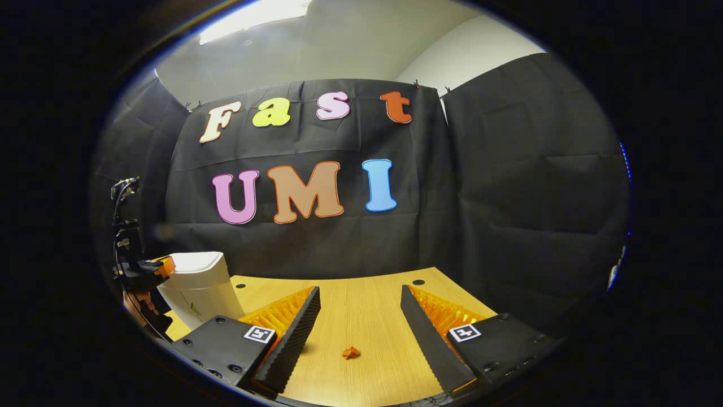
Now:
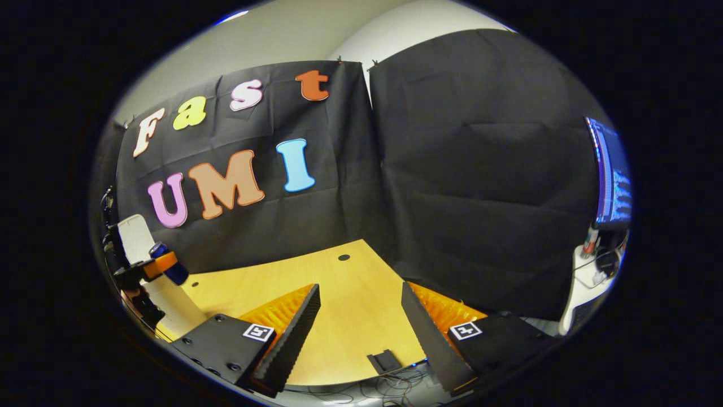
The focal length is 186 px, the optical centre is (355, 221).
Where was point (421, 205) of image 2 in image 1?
[495, 236]
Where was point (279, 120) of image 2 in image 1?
[366, 137]
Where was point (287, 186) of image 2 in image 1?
[368, 205]
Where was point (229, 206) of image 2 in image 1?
[305, 214]
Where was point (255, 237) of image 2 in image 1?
[325, 251]
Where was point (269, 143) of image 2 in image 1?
[355, 158]
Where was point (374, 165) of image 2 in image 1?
[452, 195]
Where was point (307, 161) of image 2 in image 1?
[391, 183]
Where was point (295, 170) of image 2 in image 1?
[378, 191]
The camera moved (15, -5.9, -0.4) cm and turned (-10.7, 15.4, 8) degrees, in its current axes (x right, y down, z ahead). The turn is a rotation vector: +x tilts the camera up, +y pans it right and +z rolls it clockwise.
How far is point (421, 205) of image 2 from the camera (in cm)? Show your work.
Same point in image 1: (495, 236)
Lens distortion: too large to triangulate
Estimated depth ≈ 93.9 cm
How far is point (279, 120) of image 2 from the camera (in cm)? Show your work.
Same point in image 1: (366, 137)
Lens distortion: too large to triangulate
Estimated depth ≈ 81.3 cm
